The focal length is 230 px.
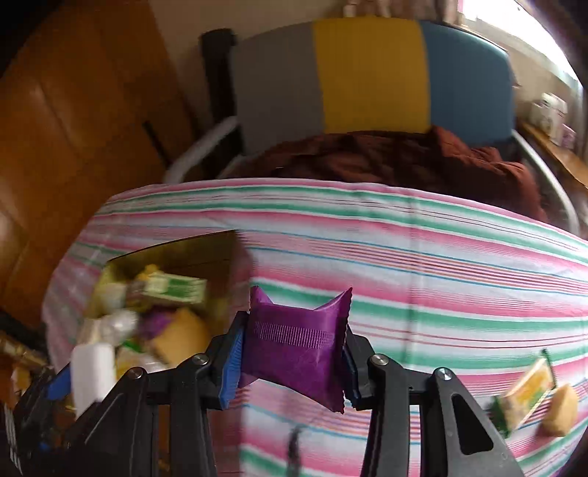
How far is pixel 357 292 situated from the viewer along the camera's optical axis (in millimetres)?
232

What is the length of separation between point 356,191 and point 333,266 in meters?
0.145

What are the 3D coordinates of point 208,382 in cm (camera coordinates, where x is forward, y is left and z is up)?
(6.9, 2.9, -4.6)

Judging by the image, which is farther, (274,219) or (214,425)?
(274,219)

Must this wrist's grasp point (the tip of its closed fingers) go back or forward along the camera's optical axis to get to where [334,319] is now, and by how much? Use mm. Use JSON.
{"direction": "back", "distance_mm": 33}

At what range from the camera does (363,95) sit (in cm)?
59.8

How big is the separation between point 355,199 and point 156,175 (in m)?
1.115

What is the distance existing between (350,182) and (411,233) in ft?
0.844

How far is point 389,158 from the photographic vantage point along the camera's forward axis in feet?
1.812

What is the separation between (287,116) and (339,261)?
0.742 metres

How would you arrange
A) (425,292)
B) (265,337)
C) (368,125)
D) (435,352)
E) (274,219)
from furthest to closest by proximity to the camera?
(368,125) → (274,219) → (425,292) → (435,352) → (265,337)

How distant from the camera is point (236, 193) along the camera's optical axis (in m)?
0.396

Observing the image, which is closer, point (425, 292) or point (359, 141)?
point (425, 292)

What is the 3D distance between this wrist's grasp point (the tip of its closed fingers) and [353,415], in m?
0.122

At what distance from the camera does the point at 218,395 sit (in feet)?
0.210

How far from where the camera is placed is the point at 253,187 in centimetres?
39.5

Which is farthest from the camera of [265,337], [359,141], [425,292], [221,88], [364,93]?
[221,88]

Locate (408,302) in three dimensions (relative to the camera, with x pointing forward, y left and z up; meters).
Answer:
(0.212, -0.126, -0.050)

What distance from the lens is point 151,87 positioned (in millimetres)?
785

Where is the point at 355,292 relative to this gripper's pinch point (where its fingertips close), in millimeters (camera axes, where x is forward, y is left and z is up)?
(103, -71, -2)

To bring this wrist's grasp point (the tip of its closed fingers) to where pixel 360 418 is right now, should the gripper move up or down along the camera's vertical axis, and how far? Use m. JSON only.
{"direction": "down", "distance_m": 0.107}

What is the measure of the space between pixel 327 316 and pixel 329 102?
81.9 cm

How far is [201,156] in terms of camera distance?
696mm

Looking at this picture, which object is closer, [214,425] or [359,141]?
[214,425]

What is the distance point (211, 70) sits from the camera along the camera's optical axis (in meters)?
0.741

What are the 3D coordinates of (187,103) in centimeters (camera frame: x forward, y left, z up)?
(105.3, 62.3, 94.2)

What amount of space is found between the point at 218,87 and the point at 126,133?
496 mm
